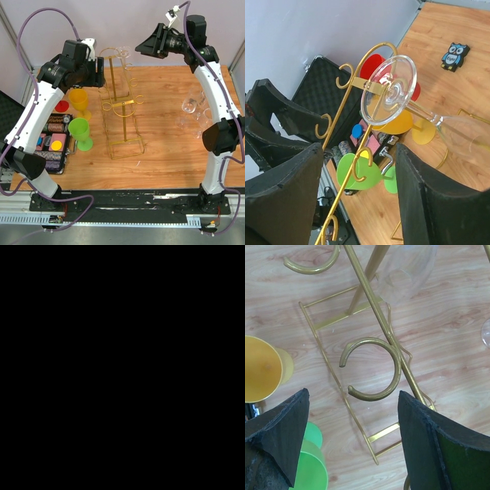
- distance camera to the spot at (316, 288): 43 cm
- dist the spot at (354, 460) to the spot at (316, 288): 36 cm
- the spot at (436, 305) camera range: 49 cm
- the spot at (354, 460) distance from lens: 46 cm
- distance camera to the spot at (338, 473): 45 cm
